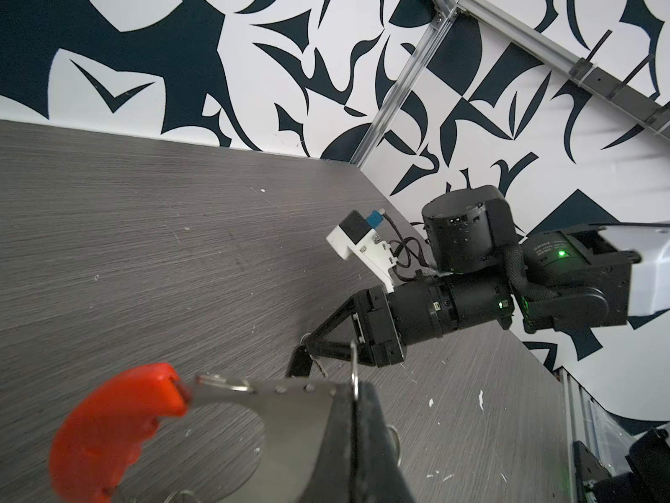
Estimate the camera's range to point (268, 174). No need to be exact. Point (268, 174) sits about 526 mm away.
Identify the one closer to the camera: point (408, 203) or point (650, 198). Point (650, 198) is nearer.
When you look at this picture and think about how far things are from the camera, which would you say is nearer, point (449, 430) or point (114, 294)? Point (114, 294) is nearer the lens.
Point (507, 168) — depth? No need to be exact. Maybe 634 mm.
Quick one: depth of point (623, 155)? No need to be exact. 507 mm or so.
